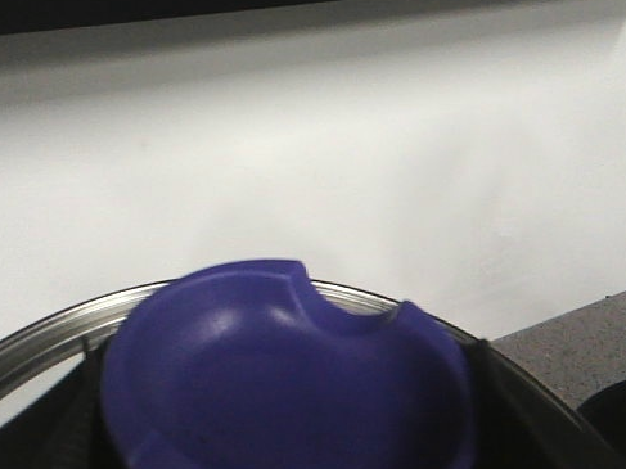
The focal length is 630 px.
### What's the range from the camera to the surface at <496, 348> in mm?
537 millimeters

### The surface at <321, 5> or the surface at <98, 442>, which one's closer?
the surface at <98, 442>

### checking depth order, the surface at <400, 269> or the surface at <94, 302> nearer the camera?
the surface at <94, 302>

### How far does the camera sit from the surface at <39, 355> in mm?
161 millimeters

